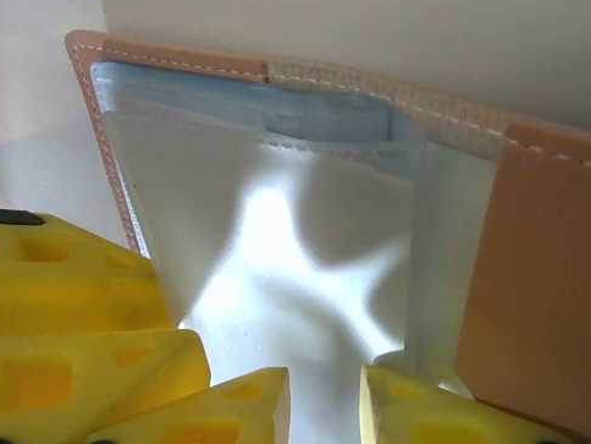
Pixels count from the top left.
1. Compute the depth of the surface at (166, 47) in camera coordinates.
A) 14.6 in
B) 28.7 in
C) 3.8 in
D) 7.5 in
C
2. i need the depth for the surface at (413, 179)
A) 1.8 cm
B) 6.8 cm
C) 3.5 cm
B
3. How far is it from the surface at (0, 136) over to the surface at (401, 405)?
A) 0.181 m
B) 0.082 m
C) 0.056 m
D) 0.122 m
A
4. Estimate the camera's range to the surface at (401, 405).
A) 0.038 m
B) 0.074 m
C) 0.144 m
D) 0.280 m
B
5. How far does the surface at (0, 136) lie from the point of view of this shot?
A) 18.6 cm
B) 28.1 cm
A
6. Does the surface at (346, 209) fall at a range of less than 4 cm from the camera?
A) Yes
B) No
B
